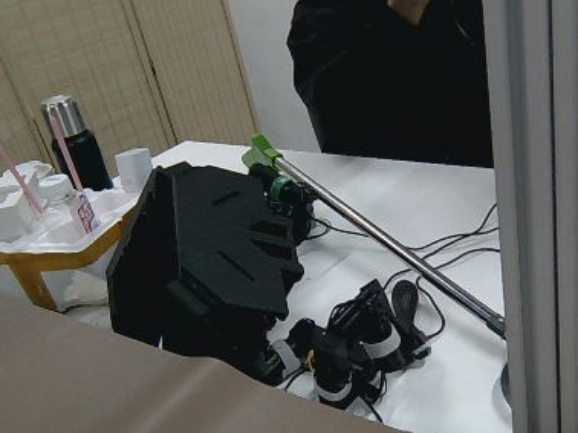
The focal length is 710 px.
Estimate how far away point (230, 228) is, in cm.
84.6
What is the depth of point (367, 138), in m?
1.40
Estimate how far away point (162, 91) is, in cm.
223.0
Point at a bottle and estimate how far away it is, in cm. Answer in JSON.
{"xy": [58, 106], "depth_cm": 110.3}
